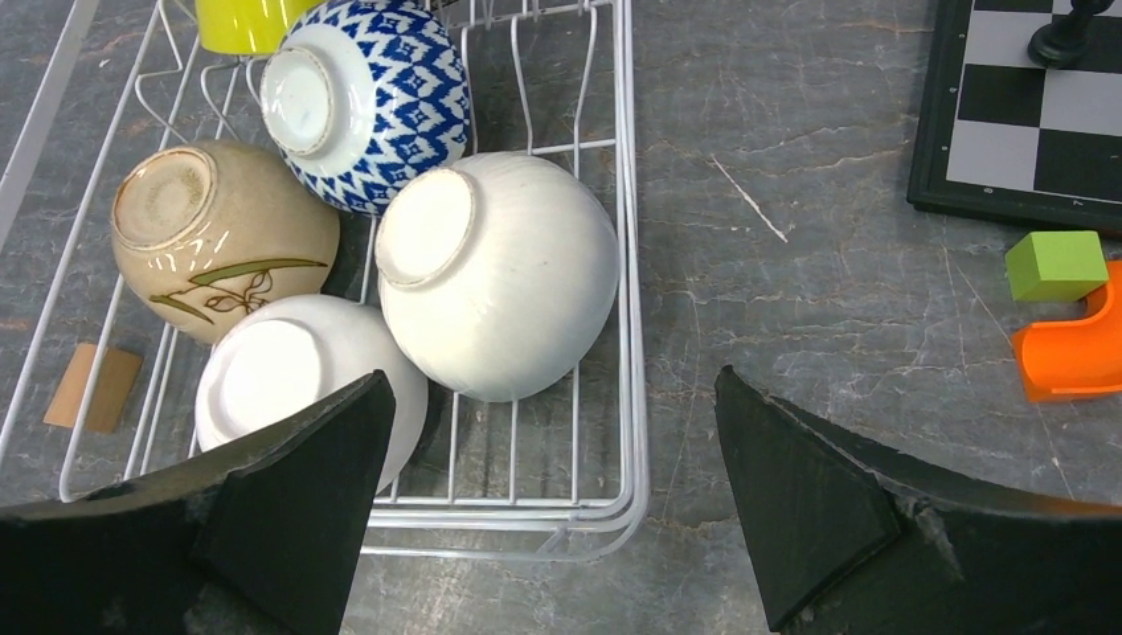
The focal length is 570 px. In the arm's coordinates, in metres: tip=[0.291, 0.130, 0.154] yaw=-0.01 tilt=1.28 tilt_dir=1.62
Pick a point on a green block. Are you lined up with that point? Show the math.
Green block: pixel (1053, 263)
Spot straight below the gripper: (615, 463)
Error right in the picture ≈ 0.197 m
Error up in the picture ≈ 0.075 m
Picture right, in the arm's axes = (cos(yaw), sin(yaw)) = (cos(-0.01), sin(-0.01)) = (1.000, -0.010)
Picture up, in the arm's axes = (-sin(yaw), cos(yaw)) = (0.010, 1.000)
Move = error right · picture right + error up · picture up = 0.197 · (1.000, -0.010) + 0.075 · (0.010, 1.000) = (0.198, 0.073) m
Goal = tip + move = (0.291, 0.130) + (0.198, 0.073) = (0.489, 0.203) m
Length of the move = √(0.198² + 0.073²) = 0.211 m
Lined up (within 0.02 m)? 0.211 ≥ 0.02, so no
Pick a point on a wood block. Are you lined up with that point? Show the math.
Wood block: pixel (122, 363)
Spot straight below the gripper: (615, 463)
Error right in the picture ≈ -0.301 m
Error up in the picture ≈ 0.066 m
Picture right, in the arm's axes = (cos(yaw), sin(yaw)) = (cos(-0.01), sin(-0.01)) = (1.000, -0.010)
Picture up, in the arm's axes = (-sin(yaw), cos(yaw)) = (0.010, 1.000)
Move = error right · picture right + error up · picture up = -0.301 · (1.000, -0.010) + 0.066 · (0.010, 1.000) = (-0.300, 0.069) m
Goal = tip + move = (0.291, 0.130) + (-0.300, 0.069) = (-0.009, 0.199) m
Length of the move = √((-0.300)² + 0.069²) = 0.308 m
Lined up (within 0.02 m)? 0.308 ≥ 0.02, so no
